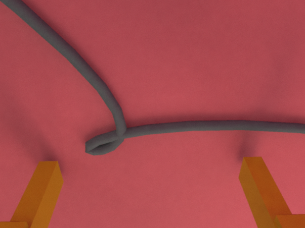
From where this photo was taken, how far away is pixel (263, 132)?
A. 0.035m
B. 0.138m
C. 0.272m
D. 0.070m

B.

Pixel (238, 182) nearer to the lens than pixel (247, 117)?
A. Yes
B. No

B.

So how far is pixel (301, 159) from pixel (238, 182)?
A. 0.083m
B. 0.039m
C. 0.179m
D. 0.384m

B.

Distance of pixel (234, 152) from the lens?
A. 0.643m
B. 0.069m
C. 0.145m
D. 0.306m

C.

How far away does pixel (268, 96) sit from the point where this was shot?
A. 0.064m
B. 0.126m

B.

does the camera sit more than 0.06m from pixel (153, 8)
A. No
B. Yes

B.

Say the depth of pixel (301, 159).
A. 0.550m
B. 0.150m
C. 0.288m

B.

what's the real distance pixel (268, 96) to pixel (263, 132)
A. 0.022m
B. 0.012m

A.

